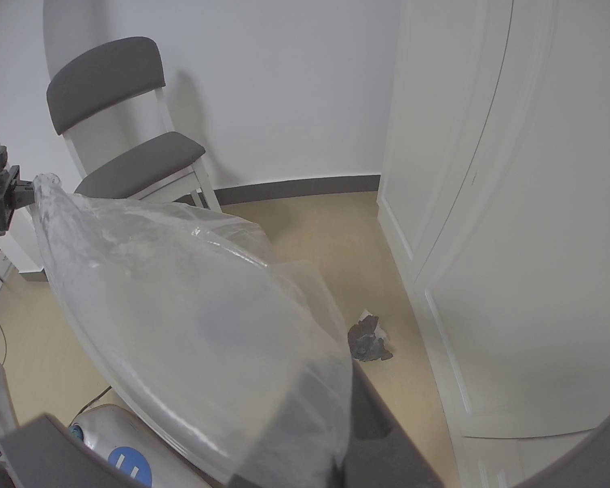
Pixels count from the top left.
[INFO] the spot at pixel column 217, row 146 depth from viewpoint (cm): 81.7
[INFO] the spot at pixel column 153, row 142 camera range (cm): 53.9
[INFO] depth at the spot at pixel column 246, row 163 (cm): 88.2
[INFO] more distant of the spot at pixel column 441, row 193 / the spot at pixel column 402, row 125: spot at pixel column 402, row 125
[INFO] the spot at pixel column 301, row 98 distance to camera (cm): 69.4
